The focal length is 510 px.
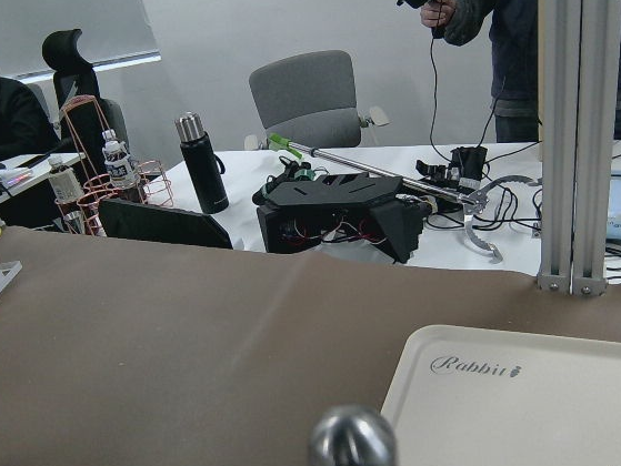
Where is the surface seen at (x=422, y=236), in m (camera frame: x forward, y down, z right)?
(0.975, 0.007, 0.212)

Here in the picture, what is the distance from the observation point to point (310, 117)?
2.275m

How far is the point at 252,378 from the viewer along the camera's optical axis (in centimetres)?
58.3

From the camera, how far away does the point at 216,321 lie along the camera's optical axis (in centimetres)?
69.5

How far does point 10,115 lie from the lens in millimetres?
2322

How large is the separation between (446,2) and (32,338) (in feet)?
3.823

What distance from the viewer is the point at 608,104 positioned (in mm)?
476

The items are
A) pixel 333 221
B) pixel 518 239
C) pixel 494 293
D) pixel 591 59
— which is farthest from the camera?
pixel 333 221

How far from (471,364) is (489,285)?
0.452ft

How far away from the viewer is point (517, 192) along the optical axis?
3.459 ft

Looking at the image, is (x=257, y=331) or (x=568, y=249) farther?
(x=257, y=331)

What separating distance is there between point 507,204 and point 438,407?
0.629 meters

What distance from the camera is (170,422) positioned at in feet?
1.807

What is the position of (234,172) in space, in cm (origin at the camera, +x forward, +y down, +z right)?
(149.7, -17.7, -22.1)

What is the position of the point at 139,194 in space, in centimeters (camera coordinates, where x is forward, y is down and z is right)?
(128.1, -9.6, -42.8)

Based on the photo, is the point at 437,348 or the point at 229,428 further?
the point at 437,348

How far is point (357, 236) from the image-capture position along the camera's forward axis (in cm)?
99.6

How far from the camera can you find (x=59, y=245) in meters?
1.027

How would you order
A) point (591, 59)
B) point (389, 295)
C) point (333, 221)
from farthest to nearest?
point (333, 221)
point (389, 295)
point (591, 59)

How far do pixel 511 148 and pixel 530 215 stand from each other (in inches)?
13.12

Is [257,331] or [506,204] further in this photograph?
[506,204]

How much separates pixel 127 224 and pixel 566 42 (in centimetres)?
87.9

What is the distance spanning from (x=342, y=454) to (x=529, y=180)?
0.854 meters
